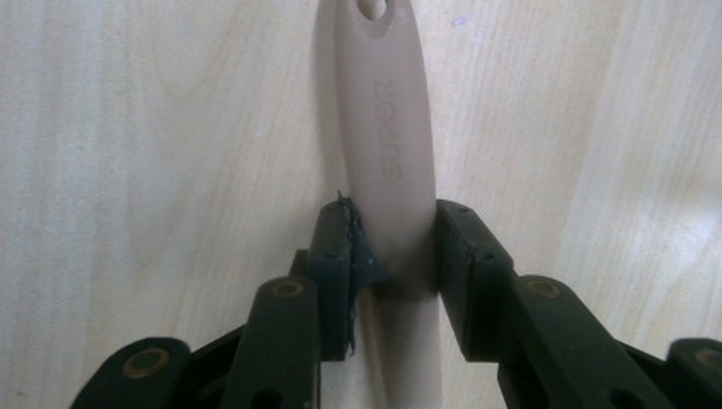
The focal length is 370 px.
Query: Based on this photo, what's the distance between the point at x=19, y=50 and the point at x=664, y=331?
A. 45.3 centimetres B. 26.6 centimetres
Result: B
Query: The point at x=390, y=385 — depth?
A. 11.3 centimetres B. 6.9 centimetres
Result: A
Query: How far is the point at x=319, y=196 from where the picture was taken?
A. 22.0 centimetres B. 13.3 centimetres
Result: B
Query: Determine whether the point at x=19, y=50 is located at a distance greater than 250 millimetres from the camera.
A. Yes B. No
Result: B
